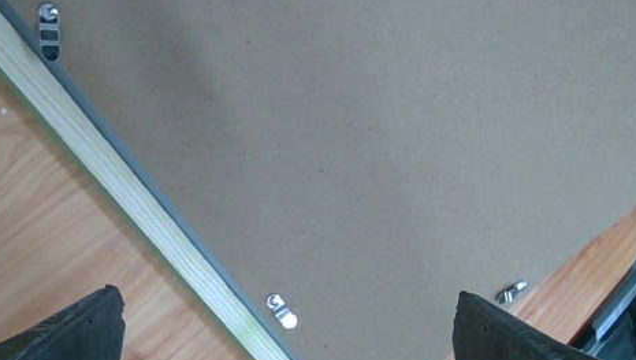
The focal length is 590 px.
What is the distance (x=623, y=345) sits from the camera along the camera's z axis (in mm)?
565

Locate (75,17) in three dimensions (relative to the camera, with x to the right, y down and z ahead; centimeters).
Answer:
(-11.0, -7.3, 27.0)

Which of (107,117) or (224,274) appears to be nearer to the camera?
(107,117)

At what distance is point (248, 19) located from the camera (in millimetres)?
313

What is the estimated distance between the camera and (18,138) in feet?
0.881

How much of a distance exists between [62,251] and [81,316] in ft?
0.602

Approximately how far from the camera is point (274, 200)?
330 millimetres

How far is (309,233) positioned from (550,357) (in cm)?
24.8

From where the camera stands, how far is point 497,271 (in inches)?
15.47

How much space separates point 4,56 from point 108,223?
9.1 centimetres

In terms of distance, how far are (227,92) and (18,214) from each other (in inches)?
4.68

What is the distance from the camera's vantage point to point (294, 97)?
1.081 ft

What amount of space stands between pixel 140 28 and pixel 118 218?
0.307ft

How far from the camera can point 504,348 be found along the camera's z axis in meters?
0.113

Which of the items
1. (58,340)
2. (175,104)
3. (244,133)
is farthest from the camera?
(244,133)

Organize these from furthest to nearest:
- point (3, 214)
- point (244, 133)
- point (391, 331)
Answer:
point (391, 331)
point (244, 133)
point (3, 214)

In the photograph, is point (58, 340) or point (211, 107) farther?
point (211, 107)

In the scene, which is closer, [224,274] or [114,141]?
[114,141]

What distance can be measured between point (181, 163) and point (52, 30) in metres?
0.084

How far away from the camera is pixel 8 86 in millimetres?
265

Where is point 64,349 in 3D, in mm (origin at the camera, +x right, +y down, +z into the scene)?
(-47, 31, 105)

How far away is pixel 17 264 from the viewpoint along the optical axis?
27.0 cm

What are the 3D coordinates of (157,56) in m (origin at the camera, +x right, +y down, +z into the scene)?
(-0.078, -0.059, 0.291)
